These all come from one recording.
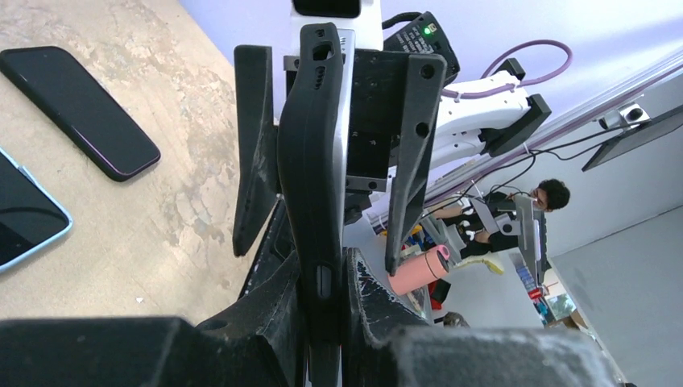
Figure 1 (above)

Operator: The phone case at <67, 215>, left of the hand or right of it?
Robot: left
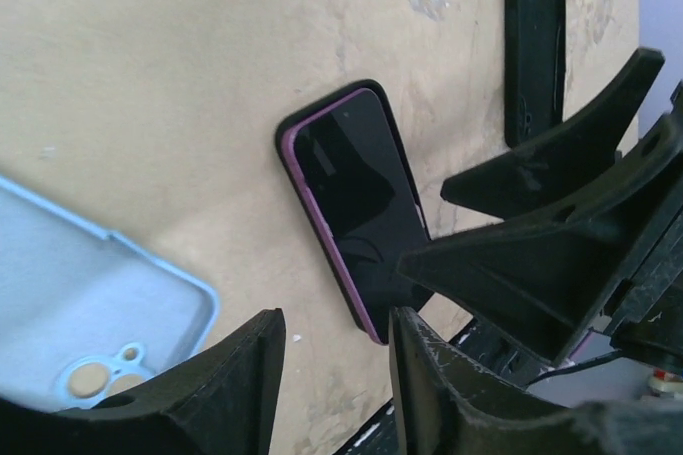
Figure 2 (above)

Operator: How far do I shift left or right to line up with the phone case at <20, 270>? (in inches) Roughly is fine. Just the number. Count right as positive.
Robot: -5
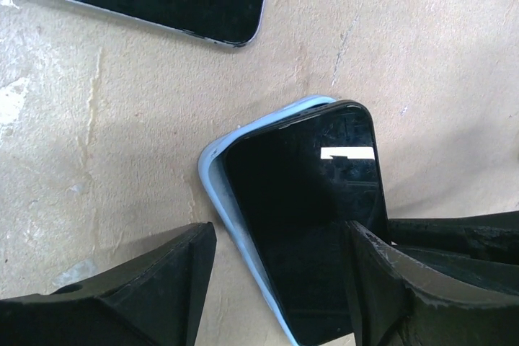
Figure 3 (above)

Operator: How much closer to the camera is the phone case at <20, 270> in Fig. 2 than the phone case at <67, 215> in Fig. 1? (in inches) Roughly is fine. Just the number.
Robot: 5
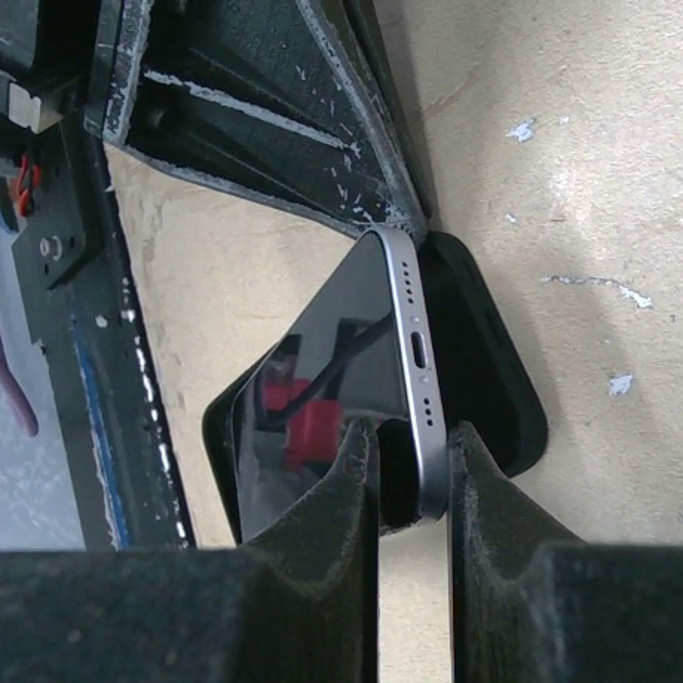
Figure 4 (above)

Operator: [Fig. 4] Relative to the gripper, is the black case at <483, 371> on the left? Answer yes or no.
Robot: No.
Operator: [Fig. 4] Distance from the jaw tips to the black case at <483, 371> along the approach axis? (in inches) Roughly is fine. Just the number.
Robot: 1
